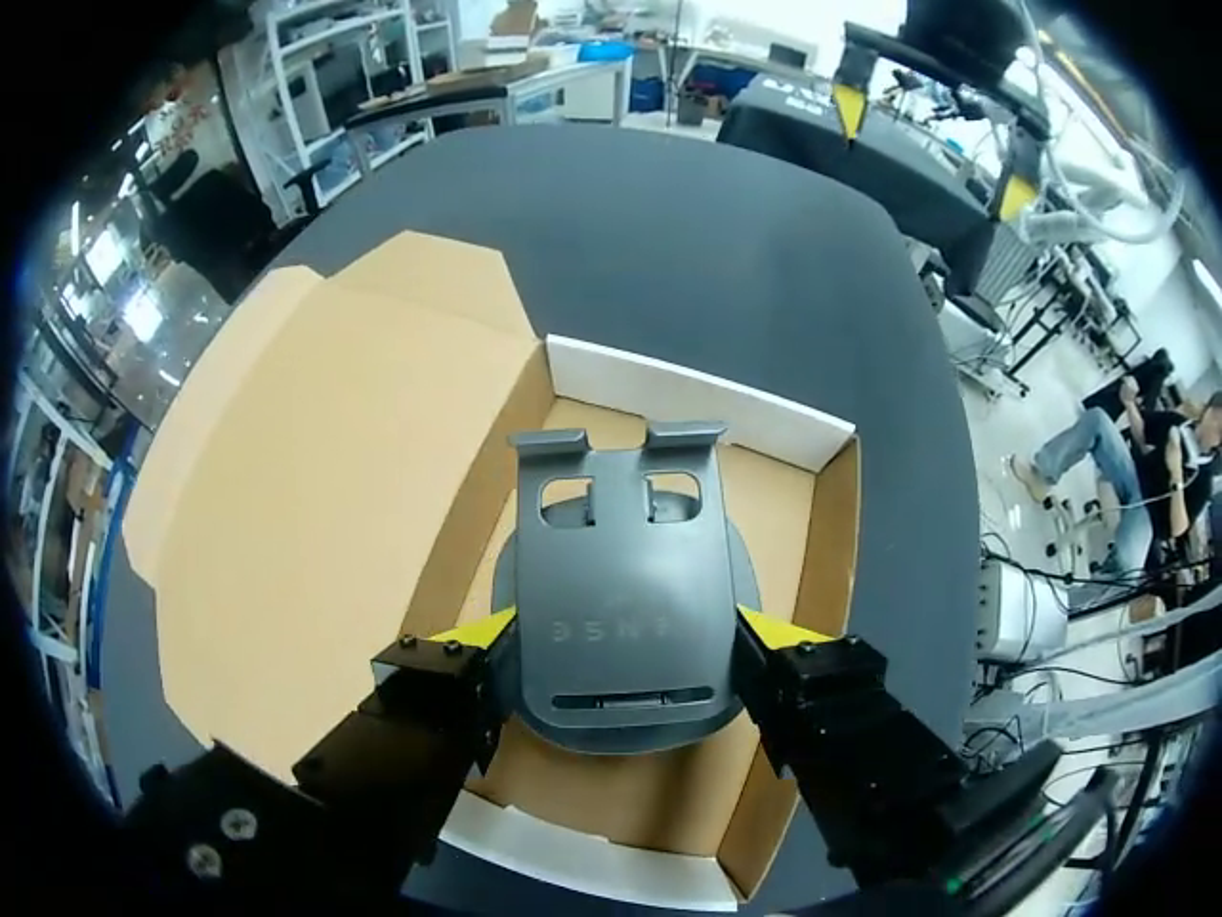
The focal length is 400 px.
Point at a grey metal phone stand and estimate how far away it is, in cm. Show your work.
Position in the image: (621, 595)
Edge pixels: (514, 592), (734, 585)
Size in pixels = √((734 - 514)² + (592 - 585)²) = 220 px
True size ≈ 6.2 cm
Distance = focal length · true size / size in pixels = 400 · 6.2 / 220 = 11.3 cm
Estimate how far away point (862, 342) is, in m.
0.237
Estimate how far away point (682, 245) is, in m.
0.270
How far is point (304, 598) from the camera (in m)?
0.101
